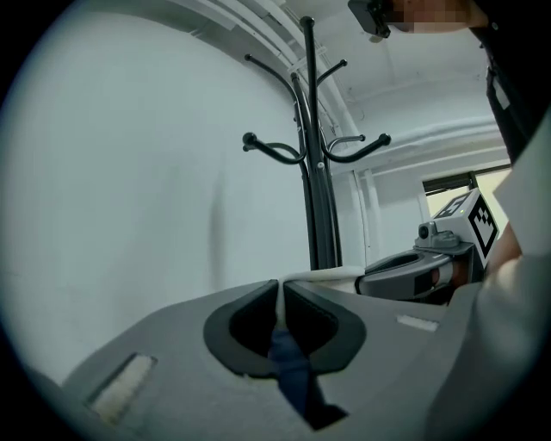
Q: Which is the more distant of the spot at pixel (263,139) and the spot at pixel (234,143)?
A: the spot at pixel (263,139)
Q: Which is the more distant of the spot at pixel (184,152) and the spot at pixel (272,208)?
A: the spot at pixel (272,208)
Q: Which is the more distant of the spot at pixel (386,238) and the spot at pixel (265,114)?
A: the spot at pixel (386,238)
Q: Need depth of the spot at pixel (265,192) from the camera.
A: roughly 71 centimeters
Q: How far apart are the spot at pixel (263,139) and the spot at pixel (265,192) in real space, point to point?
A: roughly 37 centimeters
